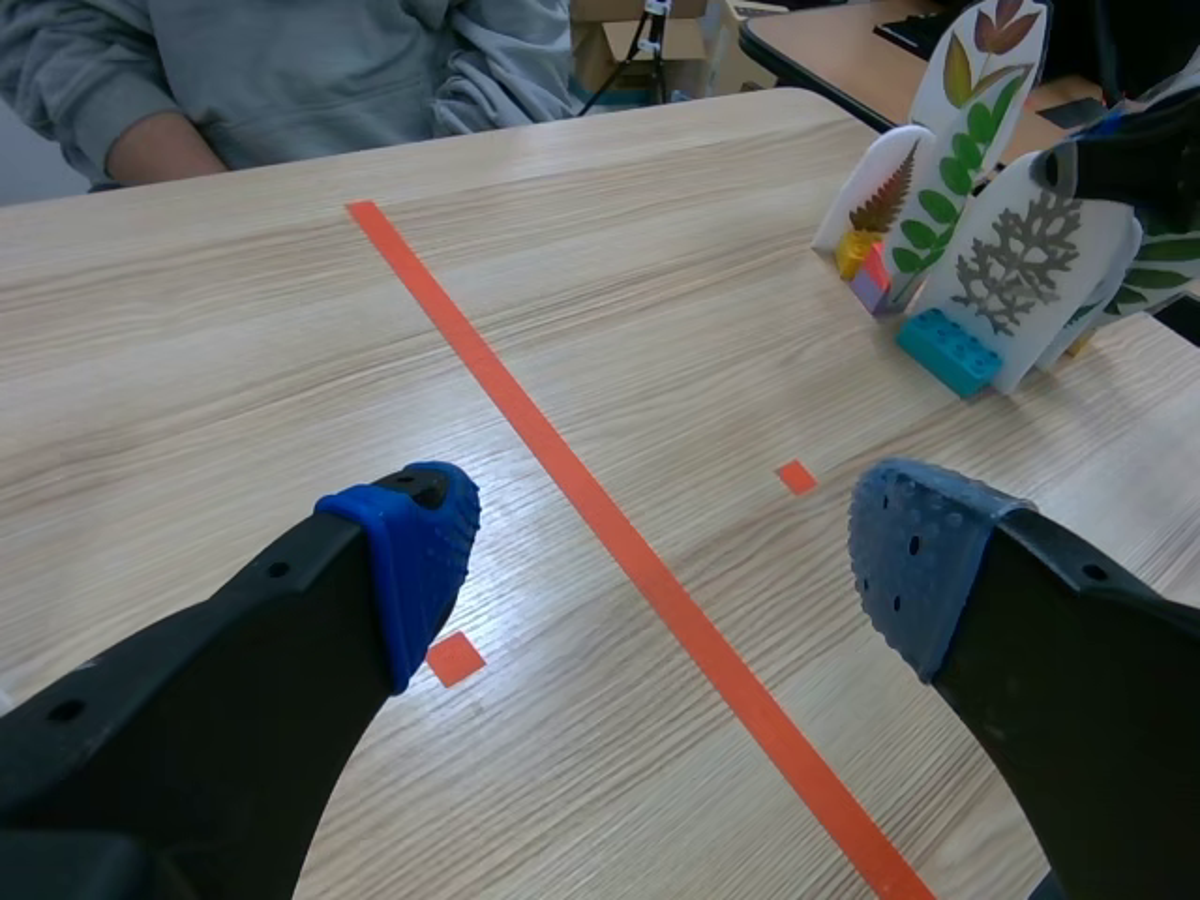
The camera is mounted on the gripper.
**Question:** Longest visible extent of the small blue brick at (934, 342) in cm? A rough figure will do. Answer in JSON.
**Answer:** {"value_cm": 7}

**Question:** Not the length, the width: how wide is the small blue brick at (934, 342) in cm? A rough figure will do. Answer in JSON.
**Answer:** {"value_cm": 3}

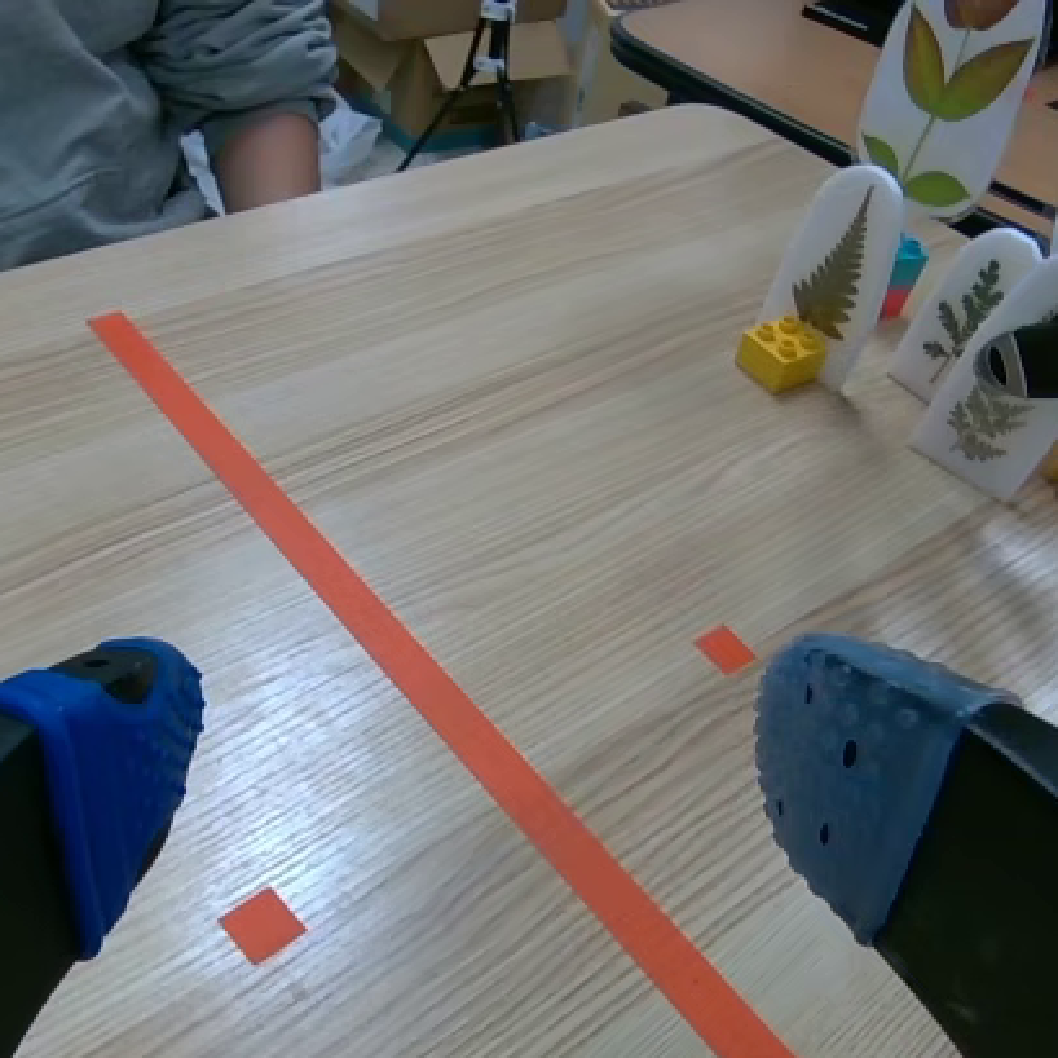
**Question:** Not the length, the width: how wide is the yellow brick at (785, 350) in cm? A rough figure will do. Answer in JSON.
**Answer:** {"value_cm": 4}

